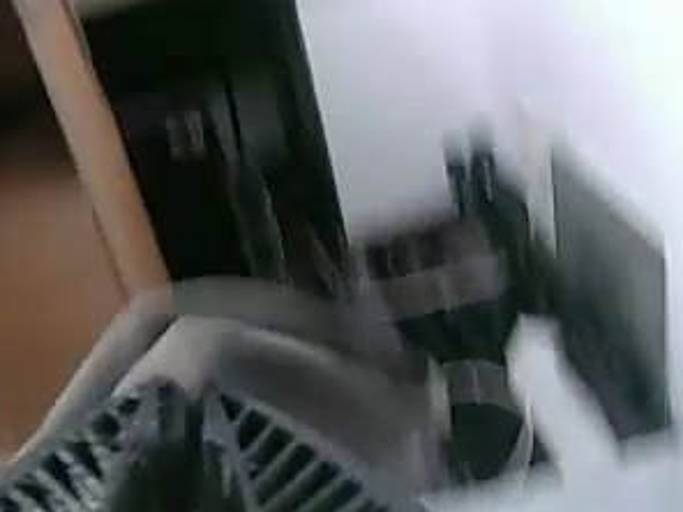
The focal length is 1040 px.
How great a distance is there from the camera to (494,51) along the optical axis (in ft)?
4.421

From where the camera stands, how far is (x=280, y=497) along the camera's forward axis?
10.5cm

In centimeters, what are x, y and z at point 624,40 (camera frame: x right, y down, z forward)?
(26.4, -20.3, 100.2)

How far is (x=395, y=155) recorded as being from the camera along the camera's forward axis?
5.032 feet

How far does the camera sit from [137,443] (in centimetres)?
11.2

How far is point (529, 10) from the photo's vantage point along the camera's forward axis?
118.7 cm

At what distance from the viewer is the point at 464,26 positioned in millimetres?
1443

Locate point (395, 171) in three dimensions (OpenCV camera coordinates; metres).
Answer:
(0.080, -0.124, 1.551)

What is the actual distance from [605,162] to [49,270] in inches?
23.18

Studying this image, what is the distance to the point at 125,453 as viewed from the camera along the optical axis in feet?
0.359

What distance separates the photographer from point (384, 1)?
59.76 inches

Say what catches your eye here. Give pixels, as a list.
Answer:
- shirt [282,344]
